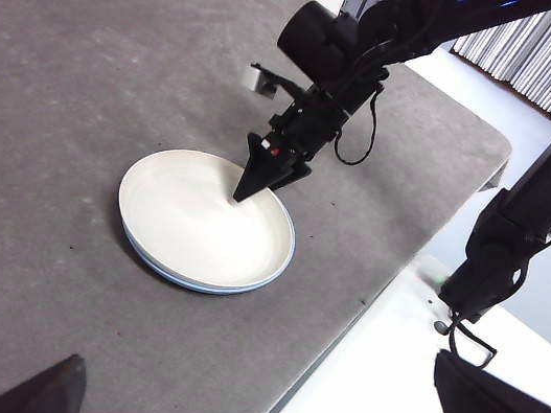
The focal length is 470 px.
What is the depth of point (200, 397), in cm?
43.2
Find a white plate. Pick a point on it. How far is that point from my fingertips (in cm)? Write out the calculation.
Where the fingertips would meet: pixel (265, 365), depth ≈ 12.3 cm
White plate: pixel (215, 245), depth ≈ 54.0 cm
Ahead = object depth - fingertip depth = 54.0 - 12.3 = 41.7 cm
Right of the fingertips ≈ -5.4 cm
Down from the fingertips ≈ -3.7 cm
Straight-line distance = sqrt(ahead^2 + right^2 + down^2) = sqrt(41.7^2 + (-5.4)^2 + (-3.7)^2) = 42.2 cm
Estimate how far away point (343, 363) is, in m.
0.50
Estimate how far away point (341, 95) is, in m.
0.50
